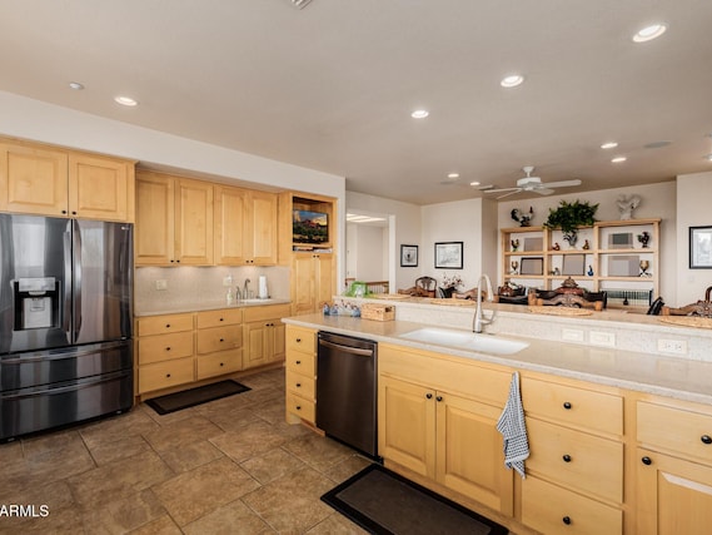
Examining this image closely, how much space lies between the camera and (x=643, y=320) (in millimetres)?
2075

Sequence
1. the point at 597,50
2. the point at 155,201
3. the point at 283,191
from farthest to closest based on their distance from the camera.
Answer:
the point at 283,191 → the point at 155,201 → the point at 597,50

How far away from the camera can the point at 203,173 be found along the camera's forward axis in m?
4.04

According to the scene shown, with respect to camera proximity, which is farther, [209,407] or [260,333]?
[260,333]

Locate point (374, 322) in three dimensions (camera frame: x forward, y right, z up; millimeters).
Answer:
(3057, 160, -470)

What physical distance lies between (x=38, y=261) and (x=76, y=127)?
1186 mm

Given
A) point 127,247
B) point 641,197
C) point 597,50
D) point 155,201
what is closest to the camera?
point 597,50

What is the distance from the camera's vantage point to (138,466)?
2.56 m

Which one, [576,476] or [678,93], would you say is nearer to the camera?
[576,476]

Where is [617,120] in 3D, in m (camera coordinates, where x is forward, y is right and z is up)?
(3.22, 2.37, 1.32)

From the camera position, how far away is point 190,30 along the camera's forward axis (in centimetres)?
203

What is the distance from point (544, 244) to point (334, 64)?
573cm

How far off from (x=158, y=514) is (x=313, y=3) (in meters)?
2.90

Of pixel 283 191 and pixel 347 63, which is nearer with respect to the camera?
pixel 347 63

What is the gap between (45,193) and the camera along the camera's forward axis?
3.02 metres

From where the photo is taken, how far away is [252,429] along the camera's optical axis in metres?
3.14

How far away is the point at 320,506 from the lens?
213 cm

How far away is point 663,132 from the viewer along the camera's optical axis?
3.48 m

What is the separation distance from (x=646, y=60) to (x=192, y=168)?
3965mm

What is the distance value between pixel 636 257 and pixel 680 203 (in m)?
1.09

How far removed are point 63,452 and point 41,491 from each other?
524mm

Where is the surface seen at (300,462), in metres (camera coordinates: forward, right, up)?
(2.59, -0.40, -1.41)

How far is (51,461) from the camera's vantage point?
2.62 meters
